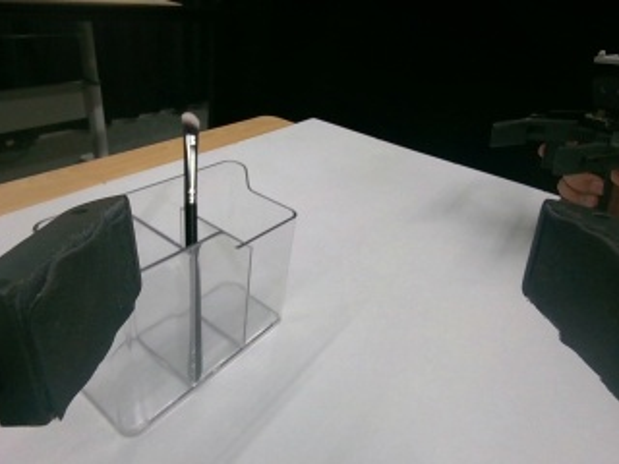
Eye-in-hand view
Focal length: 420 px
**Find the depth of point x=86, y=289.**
Approximately 7.0 cm.

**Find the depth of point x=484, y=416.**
Approximately 25.3 cm.

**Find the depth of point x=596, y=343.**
Approximately 7.6 cm.

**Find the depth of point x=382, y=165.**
Approximately 59.3 cm.

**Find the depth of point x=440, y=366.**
Approximately 28.3 cm.

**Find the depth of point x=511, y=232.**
Approximately 46.6 cm.

